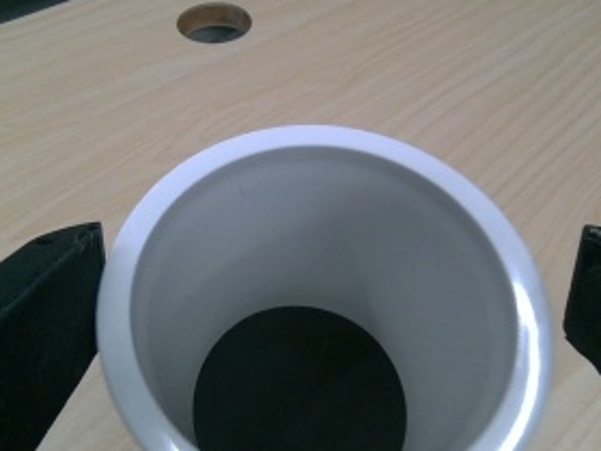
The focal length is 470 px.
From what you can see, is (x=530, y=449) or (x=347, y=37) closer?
(x=530, y=449)

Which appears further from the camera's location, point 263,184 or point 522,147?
point 522,147

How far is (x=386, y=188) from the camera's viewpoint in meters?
0.104

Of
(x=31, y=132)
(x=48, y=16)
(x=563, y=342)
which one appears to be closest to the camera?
(x=563, y=342)

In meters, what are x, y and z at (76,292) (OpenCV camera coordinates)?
(-0.036, 0.011, 0.075)

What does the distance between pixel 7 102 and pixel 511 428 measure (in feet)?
0.943

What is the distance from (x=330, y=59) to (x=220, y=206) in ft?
0.720

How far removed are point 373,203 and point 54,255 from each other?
0.067 metres

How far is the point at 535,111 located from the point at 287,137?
0.229 metres

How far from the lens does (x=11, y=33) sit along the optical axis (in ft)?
0.970

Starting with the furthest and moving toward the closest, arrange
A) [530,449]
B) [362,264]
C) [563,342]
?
[563,342], [530,449], [362,264]

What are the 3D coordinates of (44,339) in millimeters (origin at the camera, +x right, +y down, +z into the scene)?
(-38, 17, 68)

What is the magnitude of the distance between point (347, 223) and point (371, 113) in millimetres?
164

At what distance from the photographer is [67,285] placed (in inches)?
2.88

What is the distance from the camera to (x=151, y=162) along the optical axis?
23.6 centimetres

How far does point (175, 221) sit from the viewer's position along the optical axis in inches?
3.74

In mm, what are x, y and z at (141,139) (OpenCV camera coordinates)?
(-85, -46, 246)

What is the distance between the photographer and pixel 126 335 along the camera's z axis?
0.256 ft

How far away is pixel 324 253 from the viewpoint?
0.421 feet

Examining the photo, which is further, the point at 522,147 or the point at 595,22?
the point at 595,22

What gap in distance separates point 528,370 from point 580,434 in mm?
125

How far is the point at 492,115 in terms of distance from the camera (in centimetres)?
27.1

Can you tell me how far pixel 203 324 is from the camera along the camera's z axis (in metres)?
0.126
